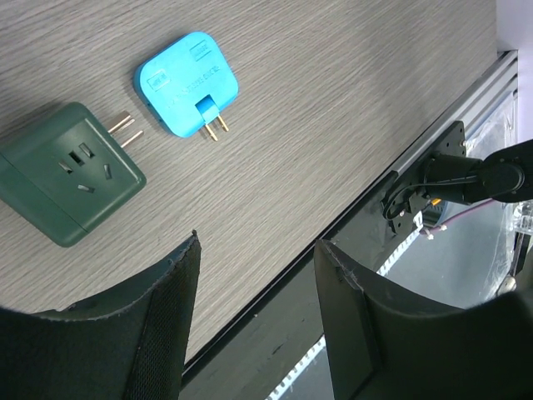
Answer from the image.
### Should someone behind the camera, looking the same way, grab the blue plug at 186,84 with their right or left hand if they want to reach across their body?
right

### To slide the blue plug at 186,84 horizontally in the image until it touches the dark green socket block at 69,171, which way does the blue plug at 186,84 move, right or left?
left

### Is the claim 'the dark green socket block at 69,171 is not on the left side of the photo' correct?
no

